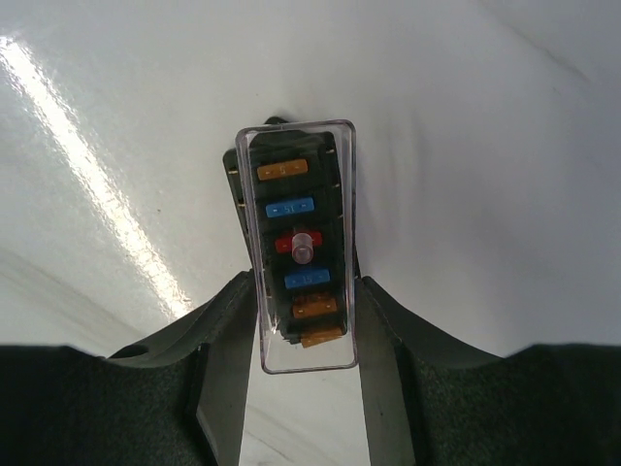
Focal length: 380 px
- camera depth of point x=408, y=59: 17.0 cm.
- camera-to-point x=222, y=88 distance: 17.0 cm.
- 3D distance between point x=487, y=108 and point x=41, y=144: 20.8 cm.
- depth to point x=41, y=144: 17.2 cm.
- depth reading for point x=295, y=298: 16.5 cm.
